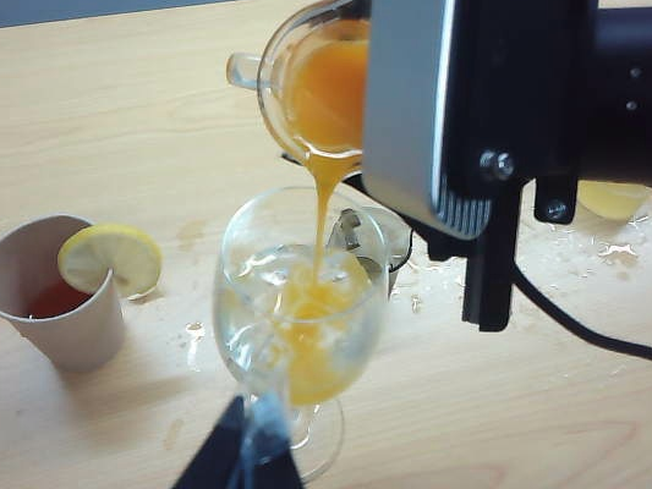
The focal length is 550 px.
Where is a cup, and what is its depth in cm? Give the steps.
Pixel: (82, 336)
Edge pixels: (22, 225), (81, 371)
Size in pixels = sqrt((81 - 22)^2 + (371 - 225)^2) = 157 px
Real size ≈ 10.6 cm
Depth = focal length * real size / size in pixels = 550 * 10.6 / 157 = 37.1 cm
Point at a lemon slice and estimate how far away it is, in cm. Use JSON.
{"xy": [124, 250], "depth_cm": 32.6}
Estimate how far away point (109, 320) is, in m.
0.353
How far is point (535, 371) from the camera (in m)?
0.399
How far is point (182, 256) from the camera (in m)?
0.447
